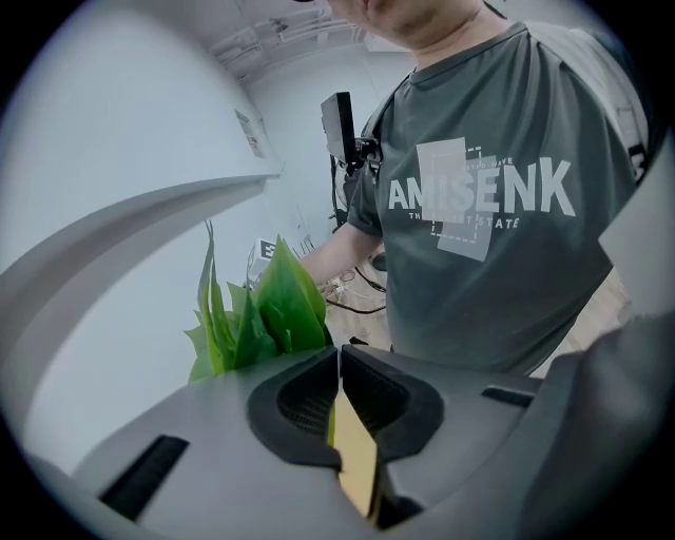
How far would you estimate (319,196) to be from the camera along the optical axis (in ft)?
7.554

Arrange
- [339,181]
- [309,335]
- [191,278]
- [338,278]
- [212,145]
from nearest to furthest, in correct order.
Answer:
[309,335], [191,278], [212,145], [338,278], [339,181]

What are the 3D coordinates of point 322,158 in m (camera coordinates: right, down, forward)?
(-0.223, -1.626, 2.025)

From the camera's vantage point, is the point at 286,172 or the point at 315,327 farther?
the point at 286,172

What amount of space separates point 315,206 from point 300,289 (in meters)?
2.506

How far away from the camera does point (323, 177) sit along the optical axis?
216.1 centimetres

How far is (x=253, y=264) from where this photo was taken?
0.246 m

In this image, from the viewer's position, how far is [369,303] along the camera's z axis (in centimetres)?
167.3

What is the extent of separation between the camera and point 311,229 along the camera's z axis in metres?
2.555

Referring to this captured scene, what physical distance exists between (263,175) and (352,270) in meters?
1.597

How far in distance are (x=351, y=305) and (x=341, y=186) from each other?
175.9 centimetres

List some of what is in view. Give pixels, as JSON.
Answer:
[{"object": "leaves", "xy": [264, 310]}]

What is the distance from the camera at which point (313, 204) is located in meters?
2.352

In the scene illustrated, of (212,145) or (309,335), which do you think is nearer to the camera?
(309,335)

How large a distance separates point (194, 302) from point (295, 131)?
249.4 centimetres

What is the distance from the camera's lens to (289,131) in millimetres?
1805

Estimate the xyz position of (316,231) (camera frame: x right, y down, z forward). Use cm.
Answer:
(-34.4, -64.8, 258.3)

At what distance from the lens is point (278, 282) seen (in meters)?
0.106
